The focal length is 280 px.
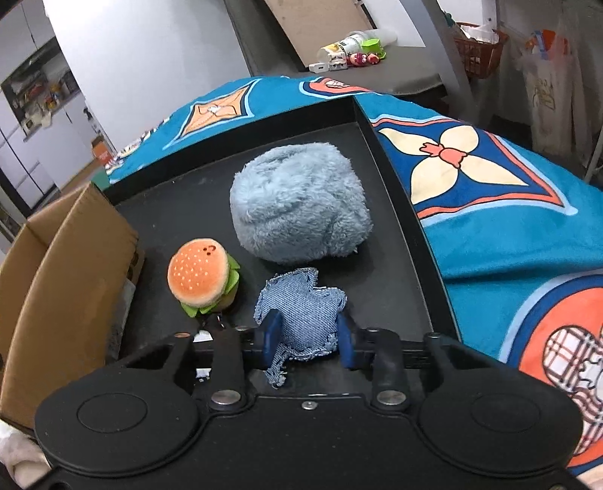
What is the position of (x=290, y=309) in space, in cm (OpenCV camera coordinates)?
(-1.0, 3.0, 13.5)

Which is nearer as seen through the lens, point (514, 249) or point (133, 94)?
point (514, 249)

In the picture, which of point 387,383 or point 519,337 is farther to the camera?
point 519,337

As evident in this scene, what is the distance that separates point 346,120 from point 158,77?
1.423 m

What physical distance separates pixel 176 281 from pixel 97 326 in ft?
0.247

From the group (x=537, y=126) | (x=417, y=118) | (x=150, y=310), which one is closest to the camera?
(x=150, y=310)

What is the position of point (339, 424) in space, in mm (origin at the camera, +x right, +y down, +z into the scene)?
(6, 36, 49)

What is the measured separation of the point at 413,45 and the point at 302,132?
688mm

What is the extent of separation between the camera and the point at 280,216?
0.150 m

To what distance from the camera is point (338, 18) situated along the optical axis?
0.638m

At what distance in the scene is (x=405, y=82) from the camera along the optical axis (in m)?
0.419

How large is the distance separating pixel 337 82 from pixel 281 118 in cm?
21.9

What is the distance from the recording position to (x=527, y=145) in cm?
48.4

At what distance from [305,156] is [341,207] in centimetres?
3.9

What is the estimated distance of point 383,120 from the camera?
28.2cm

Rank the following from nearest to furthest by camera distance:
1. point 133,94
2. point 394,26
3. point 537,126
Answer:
point 537,126, point 394,26, point 133,94

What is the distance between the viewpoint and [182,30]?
105.1cm

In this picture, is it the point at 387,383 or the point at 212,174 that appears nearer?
the point at 387,383

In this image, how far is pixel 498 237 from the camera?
0.553ft

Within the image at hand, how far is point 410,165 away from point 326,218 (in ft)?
0.423

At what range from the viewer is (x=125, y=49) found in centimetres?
92.0

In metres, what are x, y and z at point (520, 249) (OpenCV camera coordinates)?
(0.148, 0.001, 0.157)

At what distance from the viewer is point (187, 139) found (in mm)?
432
